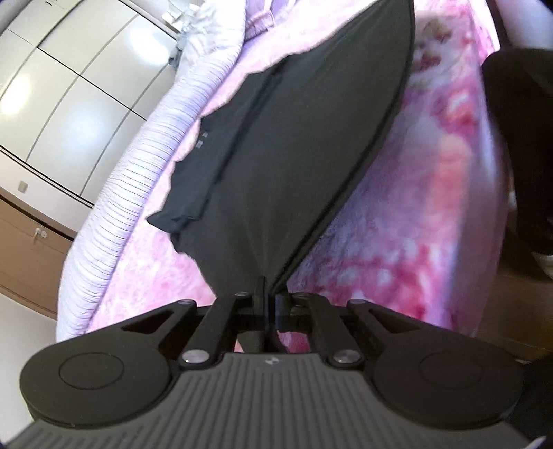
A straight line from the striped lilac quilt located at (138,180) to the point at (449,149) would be 83.4 cm long.
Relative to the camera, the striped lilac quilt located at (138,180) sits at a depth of 76.2 cm.
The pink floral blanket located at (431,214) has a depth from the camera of 17.2 cm.
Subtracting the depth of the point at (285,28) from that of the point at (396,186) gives -53.2 cm.
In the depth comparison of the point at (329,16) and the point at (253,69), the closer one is the point at (329,16).
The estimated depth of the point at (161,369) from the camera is 5.4 cm.
